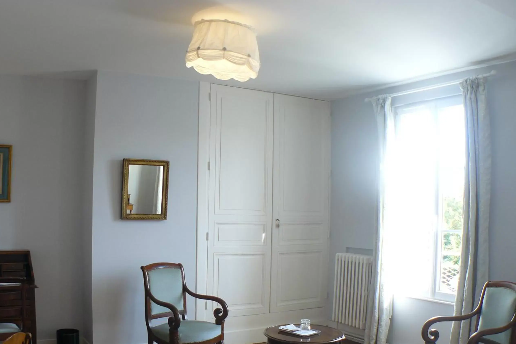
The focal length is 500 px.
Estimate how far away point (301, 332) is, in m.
3.889
